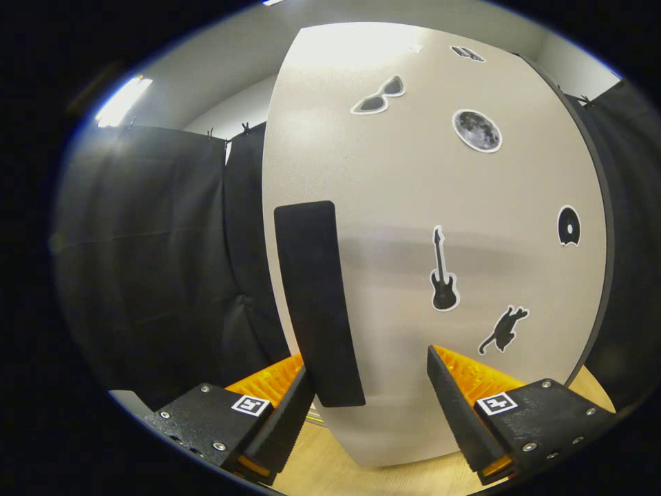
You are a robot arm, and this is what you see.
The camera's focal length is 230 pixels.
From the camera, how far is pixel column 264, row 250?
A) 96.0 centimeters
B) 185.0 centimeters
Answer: A
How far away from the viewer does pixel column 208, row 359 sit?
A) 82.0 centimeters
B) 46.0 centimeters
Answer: A
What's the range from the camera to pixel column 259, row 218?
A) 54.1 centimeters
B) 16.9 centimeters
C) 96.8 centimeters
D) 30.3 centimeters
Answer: C
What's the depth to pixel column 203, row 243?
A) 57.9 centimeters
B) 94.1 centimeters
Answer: B
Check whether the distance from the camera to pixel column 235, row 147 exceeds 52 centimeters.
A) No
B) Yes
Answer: B
